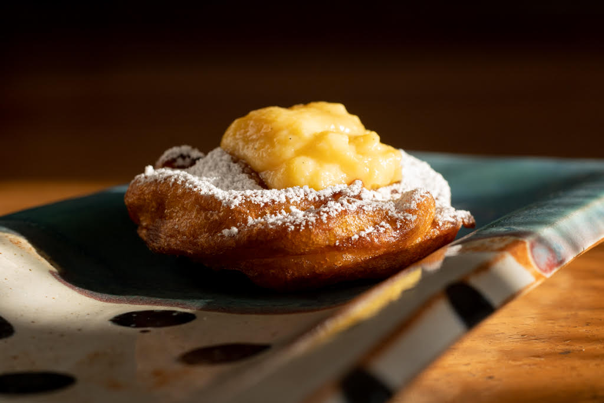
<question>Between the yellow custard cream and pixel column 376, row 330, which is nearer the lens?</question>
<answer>Pixel column 376, row 330.</answer>
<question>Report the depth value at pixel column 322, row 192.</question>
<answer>274 mm.</answer>
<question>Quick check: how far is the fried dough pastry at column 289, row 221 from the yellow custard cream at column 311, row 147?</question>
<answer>29 mm.</answer>
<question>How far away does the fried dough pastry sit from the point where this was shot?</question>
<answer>263 mm.</answer>
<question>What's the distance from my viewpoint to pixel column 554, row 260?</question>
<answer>244 mm.</answer>
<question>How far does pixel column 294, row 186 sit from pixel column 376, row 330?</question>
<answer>82 mm.</answer>
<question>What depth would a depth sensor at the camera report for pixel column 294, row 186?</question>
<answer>278 mm.</answer>
